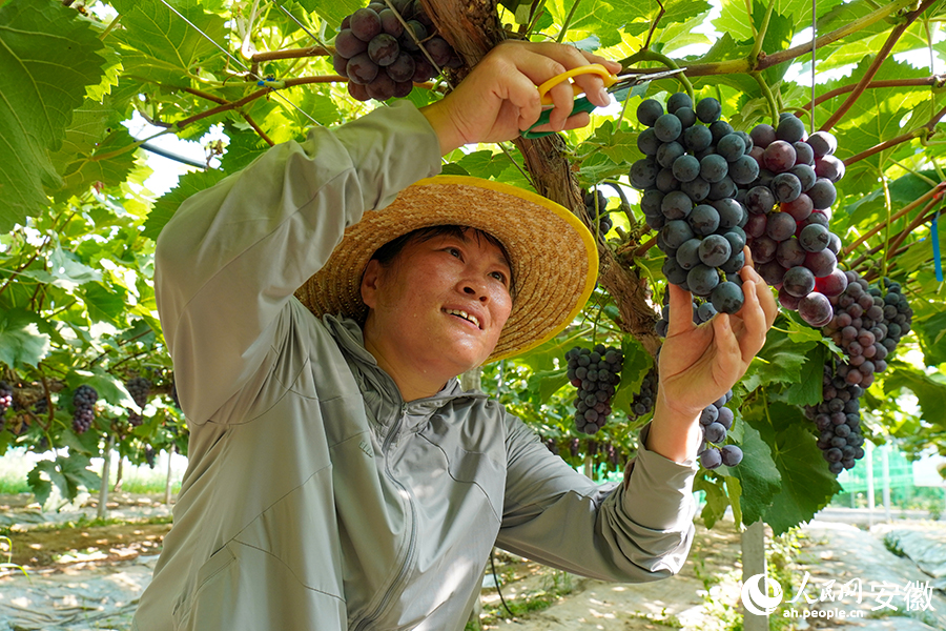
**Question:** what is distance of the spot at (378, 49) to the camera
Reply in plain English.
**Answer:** The depth is 79.4 centimeters.

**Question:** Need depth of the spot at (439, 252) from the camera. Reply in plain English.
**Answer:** That's 120.0 centimeters.

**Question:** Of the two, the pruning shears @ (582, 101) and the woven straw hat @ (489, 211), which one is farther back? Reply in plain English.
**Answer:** The woven straw hat.

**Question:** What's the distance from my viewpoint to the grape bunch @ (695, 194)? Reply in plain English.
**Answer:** 74.2 centimeters or so.

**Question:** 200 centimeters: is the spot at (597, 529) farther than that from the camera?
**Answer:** No.

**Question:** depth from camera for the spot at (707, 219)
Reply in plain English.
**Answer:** That's 72.9 centimeters.

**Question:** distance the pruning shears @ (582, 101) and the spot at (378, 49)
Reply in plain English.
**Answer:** The distance is about 19.0 centimeters.

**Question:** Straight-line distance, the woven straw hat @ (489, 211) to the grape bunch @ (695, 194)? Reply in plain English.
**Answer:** My estimate is 49.7 centimeters.

